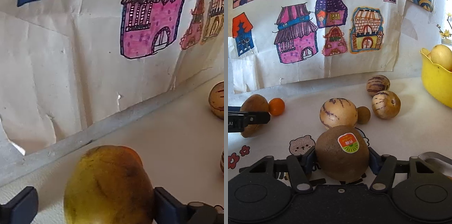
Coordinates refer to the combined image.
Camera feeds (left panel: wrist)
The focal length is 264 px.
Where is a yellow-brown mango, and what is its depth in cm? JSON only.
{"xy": [108, 203], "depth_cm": 12.2}
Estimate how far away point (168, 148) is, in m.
0.24
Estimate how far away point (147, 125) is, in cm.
25.8
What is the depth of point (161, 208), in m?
0.12
